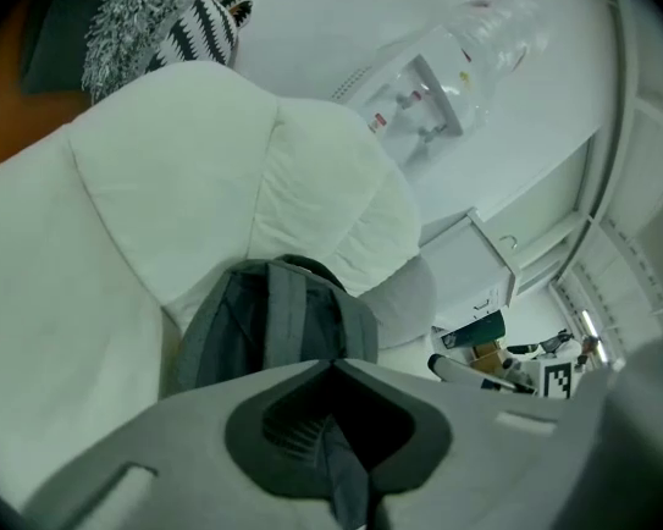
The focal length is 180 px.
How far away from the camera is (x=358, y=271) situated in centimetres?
41.3

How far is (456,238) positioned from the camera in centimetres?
106.4

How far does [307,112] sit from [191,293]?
0.32m

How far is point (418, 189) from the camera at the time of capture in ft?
2.89

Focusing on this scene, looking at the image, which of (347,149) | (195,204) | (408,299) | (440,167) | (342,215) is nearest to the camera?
(195,204)

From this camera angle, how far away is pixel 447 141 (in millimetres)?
411

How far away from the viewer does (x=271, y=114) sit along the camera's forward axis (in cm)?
21.3

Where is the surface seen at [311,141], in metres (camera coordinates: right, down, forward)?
(-0.030, -0.188, 0.251)

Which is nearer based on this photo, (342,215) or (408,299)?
(342,215)

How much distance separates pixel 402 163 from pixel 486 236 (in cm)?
84.0

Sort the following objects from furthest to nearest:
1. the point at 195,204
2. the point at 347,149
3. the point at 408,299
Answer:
1. the point at 408,299
2. the point at 347,149
3. the point at 195,204

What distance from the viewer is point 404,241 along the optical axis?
42.5 cm

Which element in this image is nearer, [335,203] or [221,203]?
[221,203]

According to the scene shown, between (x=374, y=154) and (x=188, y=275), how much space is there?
35.8 centimetres

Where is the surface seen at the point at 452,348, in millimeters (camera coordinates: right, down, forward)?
(1359, 930, 1737)

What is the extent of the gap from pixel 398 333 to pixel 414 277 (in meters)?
0.16

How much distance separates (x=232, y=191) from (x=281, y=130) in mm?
114

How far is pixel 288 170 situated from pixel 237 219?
10.3 centimetres

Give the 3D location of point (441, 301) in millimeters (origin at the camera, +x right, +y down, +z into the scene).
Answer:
(683, 219, 1034)

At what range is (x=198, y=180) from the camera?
17.3cm

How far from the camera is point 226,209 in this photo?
217 mm

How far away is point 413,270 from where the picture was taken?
18.63 inches

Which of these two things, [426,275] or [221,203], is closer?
[221,203]
